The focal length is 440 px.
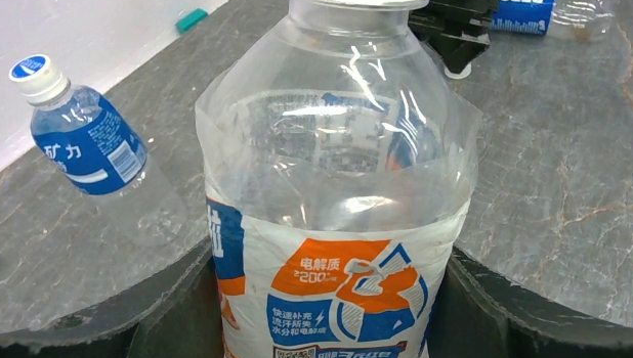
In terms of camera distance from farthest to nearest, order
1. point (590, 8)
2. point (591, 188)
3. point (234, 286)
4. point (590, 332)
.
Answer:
1. point (590, 8)
2. point (591, 188)
3. point (234, 286)
4. point (590, 332)

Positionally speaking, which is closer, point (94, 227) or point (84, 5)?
point (94, 227)

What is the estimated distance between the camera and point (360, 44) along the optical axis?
0.278 feet

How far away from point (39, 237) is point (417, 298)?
526 millimetres

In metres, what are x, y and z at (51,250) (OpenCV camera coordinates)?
(-0.288, 0.078, 0.490)

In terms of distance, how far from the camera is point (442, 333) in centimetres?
11.3

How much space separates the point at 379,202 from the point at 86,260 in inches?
18.47

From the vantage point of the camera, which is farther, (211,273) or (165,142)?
(165,142)

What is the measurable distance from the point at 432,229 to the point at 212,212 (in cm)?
4.7

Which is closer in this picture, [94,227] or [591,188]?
[591,188]

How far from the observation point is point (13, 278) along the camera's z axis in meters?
0.478

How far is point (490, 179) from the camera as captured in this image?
1.402 feet

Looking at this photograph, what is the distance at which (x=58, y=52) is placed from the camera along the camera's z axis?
0.617 meters

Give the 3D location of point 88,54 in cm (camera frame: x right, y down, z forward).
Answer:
(-32.6, -17.8, 64.6)

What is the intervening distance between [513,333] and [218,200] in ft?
0.199

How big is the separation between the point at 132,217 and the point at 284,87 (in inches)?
14.87

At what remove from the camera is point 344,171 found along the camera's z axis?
3.34 inches

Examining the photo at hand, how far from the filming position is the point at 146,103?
2.016ft

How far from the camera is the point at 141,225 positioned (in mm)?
436

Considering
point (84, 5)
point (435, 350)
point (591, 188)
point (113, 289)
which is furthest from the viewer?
point (84, 5)

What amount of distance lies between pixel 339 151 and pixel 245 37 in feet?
2.051

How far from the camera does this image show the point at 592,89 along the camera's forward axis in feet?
1.540

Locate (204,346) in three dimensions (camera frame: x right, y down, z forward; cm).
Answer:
(-2.7, 4.0, 10.7)
